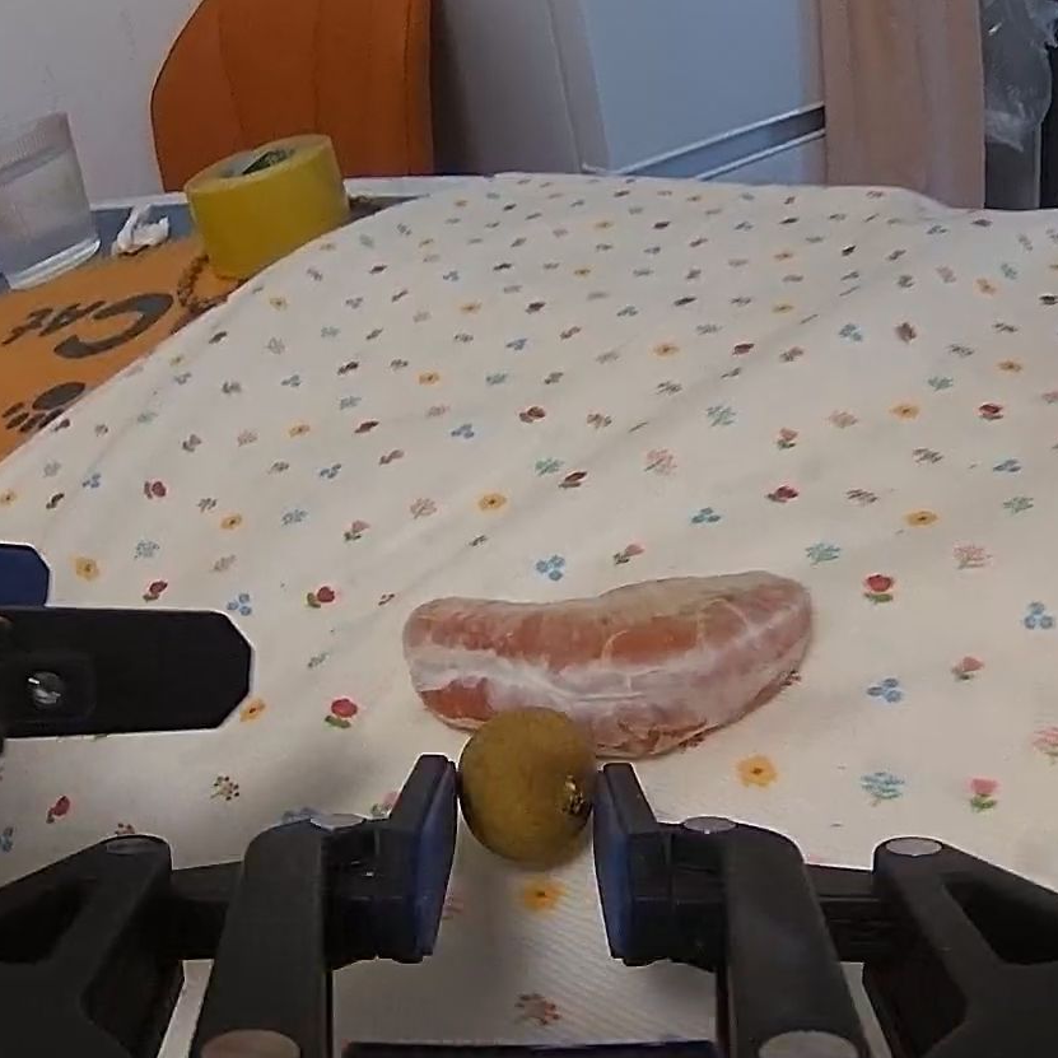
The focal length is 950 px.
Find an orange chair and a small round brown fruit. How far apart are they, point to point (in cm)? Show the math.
Orange chair: pixel (302, 46), depth ~ 97.1 cm
Small round brown fruit: pixel (525, 791), depth ~ 16.3 cm
Difference across the image ~ 68.7 cm
Depth difference = 97.1 - 16.3 = 80.8 cm
Straight-line distance = sqrt(difference across the image**2 + depth difference**2) = sqrt(68.7**2 + 80.8**2) = 106.1 cm
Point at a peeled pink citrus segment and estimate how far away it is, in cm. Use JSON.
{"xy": [607, 651], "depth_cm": 18.3}
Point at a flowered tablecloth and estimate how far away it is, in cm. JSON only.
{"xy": [760, 377], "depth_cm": 26.7}
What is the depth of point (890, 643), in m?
0.19
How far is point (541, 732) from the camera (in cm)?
16.9
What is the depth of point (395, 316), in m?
0.36
